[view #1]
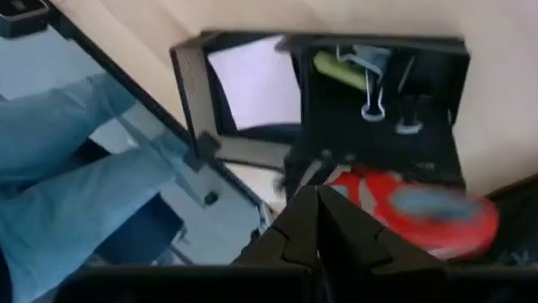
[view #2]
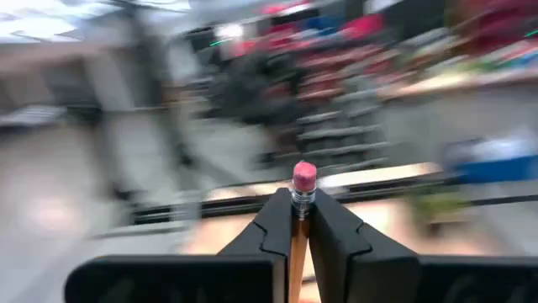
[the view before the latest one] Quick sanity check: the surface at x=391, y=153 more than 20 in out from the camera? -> no
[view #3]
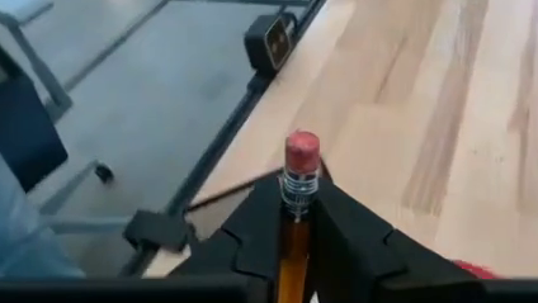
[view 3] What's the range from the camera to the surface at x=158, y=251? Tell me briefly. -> The camera is 12.6 in from the surface at x=158, y=251.
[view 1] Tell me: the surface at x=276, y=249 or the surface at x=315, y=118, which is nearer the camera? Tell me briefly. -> That's the surface at x=276, y=249.
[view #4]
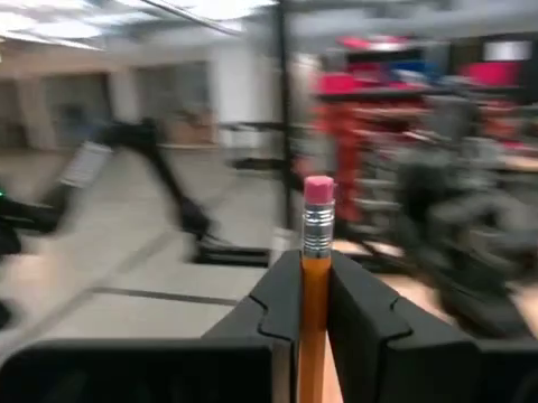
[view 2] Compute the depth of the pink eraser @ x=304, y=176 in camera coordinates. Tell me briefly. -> Approximately 3.5 in.
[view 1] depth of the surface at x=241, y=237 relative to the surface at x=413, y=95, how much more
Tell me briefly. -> Depth difference is 63.3 in.
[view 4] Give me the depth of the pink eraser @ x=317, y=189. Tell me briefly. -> About 3.4 in from the camera.
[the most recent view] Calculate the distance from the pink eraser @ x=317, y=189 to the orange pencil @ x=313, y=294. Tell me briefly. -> About 1.0 in, straight-line.
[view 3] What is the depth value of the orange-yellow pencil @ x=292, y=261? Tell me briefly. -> The camera is 3.9 in from the orange-yellow pencil @ x=292, y=261.
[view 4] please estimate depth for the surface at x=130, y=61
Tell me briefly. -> About 199.4 in.
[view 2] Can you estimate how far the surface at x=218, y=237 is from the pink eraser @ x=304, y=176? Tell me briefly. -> I get 29.3 in.
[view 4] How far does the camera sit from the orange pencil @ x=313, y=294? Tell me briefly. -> Somewhere near 3.5 in.
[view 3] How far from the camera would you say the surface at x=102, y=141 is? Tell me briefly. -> 67.5 in from the camera.
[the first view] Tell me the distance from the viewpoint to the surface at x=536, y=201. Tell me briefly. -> I'd estimate 9.2 in.
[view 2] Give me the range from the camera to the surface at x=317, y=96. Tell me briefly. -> About 90.0 in from the camera.
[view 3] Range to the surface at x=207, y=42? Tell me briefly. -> 81.1 in or so.
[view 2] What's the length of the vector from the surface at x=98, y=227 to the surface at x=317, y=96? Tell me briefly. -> approx 90.8 in
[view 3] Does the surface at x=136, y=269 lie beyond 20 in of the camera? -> no
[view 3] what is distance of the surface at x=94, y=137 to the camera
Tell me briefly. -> That's 68.4 in.
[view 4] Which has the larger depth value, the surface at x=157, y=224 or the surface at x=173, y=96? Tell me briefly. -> The surface at x=173, y=96 is further away.
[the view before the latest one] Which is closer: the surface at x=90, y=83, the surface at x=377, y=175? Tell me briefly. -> The surface at x=377, y=175, it seems.
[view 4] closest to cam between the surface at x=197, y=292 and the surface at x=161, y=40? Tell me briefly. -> The surface at x=197, y=292 is in front.
